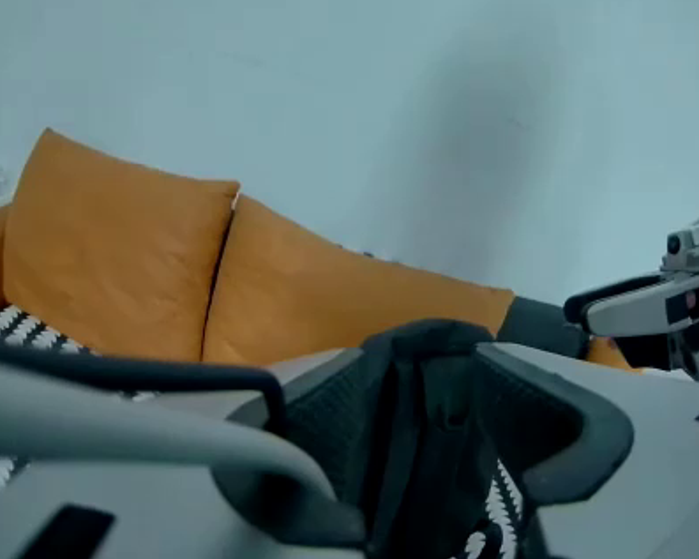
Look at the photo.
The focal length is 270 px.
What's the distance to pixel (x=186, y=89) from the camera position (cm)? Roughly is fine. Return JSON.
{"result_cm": 43}

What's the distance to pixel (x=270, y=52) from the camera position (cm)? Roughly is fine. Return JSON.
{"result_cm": 39}

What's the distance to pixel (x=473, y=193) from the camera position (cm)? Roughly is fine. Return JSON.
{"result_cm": 47}

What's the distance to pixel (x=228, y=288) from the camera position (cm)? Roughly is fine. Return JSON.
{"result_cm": 46}

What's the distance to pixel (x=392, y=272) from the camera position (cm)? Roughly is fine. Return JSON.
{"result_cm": 43}

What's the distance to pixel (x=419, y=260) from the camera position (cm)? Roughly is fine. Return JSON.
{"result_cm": 55}

